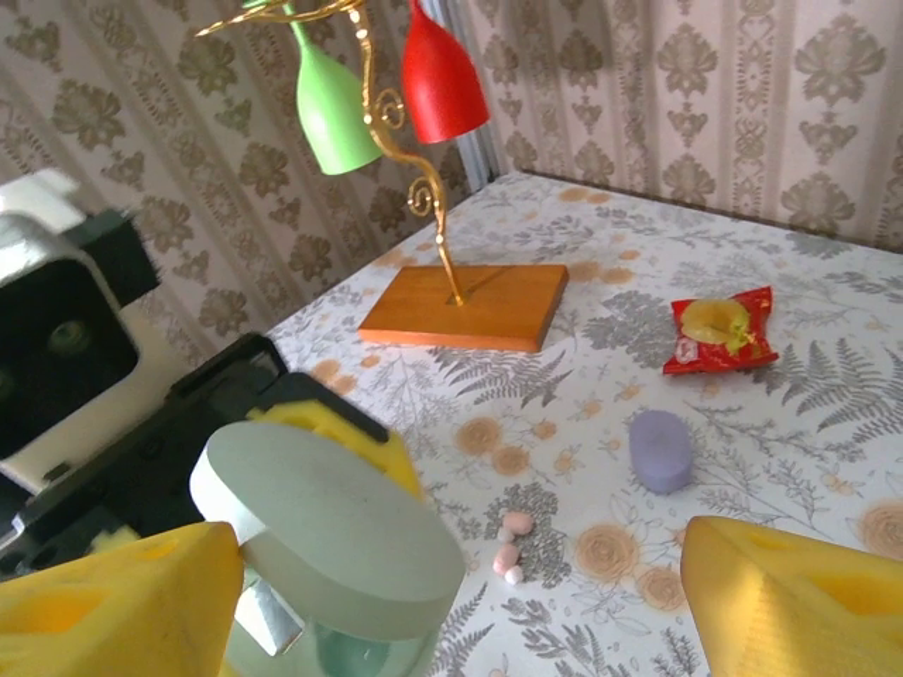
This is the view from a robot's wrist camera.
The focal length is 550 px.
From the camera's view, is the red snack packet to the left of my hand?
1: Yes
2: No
2: No
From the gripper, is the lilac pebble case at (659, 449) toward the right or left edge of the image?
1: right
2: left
1: right
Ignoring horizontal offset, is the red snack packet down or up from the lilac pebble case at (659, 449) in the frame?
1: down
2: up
2: up
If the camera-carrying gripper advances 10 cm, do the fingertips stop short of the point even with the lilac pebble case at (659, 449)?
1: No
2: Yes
2: Yes
